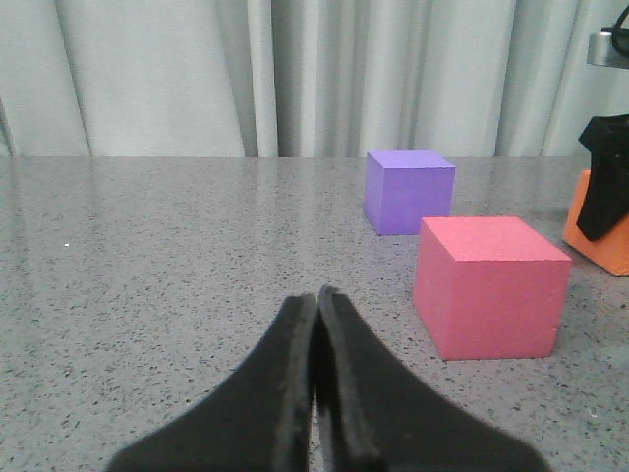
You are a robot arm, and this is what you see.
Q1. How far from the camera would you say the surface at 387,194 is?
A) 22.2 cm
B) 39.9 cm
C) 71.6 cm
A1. B)

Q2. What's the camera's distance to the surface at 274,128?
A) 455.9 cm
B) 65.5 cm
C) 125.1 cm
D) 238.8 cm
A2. B)

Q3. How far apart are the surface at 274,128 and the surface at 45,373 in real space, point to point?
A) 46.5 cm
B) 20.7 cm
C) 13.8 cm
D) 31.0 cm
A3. A)

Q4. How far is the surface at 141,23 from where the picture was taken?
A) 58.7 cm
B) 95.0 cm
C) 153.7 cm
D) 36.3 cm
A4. A)

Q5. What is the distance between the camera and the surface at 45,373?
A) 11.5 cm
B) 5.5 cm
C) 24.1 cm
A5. C)

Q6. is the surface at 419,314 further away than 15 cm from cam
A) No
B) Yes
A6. B)

